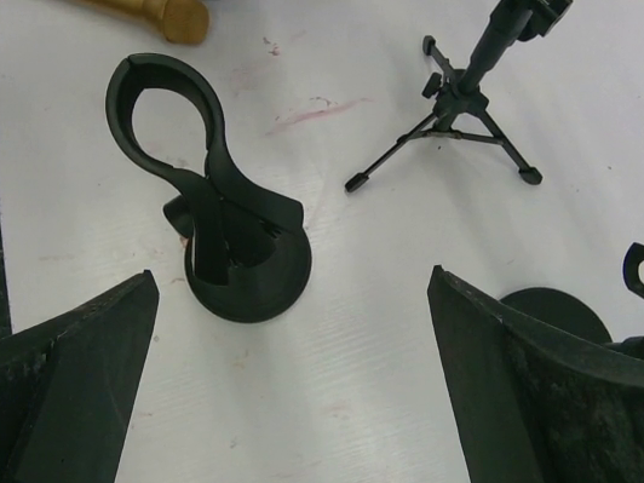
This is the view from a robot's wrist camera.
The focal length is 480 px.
Operator check: the black clip-topped stand at (x=225, y=219) left or right of TCP?
Left

would 20 millimetres of forward travel leave the gripper short of the black clip-topped stand at (x=225, y=219)
Yes

